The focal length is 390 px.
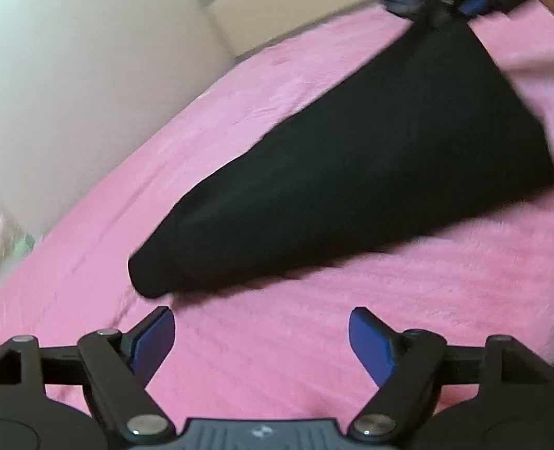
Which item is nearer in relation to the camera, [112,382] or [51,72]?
[112,382]

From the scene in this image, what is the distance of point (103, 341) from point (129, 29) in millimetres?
1656

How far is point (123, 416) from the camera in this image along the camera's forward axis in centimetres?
6.4

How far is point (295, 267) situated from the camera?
0.989 ft

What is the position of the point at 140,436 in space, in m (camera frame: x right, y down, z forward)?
(-0.024, 0.038, 0.059)

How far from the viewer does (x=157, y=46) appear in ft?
4.853

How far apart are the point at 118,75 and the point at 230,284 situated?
1.393 metres

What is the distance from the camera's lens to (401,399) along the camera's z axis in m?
0.071

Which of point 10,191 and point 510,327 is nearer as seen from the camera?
point 510,327

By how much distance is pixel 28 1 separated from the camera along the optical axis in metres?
1.115

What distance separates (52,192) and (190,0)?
1.043m

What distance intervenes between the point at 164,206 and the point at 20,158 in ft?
3.215

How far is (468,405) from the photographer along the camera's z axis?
0.063 m

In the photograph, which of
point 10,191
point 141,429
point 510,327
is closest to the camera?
point 141,429

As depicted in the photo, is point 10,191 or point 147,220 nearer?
point 147,220

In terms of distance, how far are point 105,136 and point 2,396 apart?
152.4 cm

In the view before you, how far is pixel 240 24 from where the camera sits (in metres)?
1.567

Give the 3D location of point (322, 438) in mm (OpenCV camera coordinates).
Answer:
(8, 37, 60)

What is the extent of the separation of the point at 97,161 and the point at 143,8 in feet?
2.289

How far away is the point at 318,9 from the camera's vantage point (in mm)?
1265

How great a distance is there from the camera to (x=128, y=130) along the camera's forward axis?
4.757ft

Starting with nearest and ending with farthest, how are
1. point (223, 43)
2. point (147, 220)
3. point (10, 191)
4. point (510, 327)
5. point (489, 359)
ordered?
point (489, 359) < point (510, 327) < point (147, 220) < point (10, 191) < point (223, 43)

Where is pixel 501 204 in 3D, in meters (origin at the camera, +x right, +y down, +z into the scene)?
(0.150, -0.014, 0.228)
